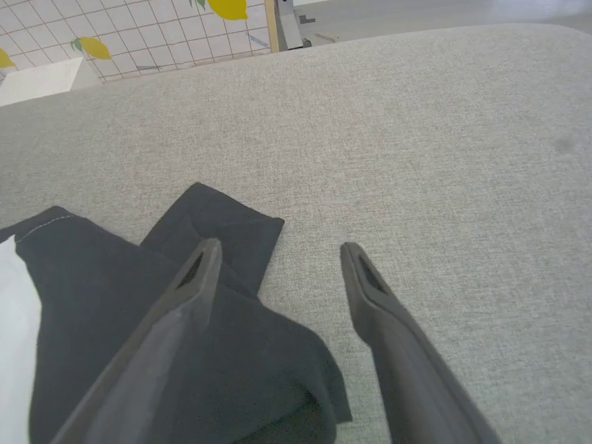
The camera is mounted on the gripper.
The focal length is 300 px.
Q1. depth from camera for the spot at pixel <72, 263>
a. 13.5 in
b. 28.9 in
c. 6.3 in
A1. c.

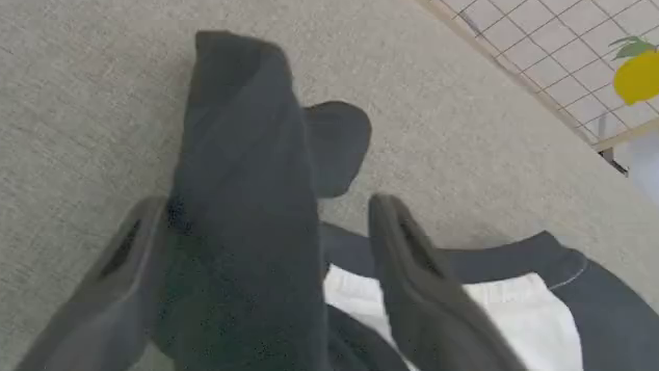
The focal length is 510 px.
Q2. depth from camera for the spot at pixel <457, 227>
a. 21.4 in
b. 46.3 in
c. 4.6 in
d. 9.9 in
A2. d.

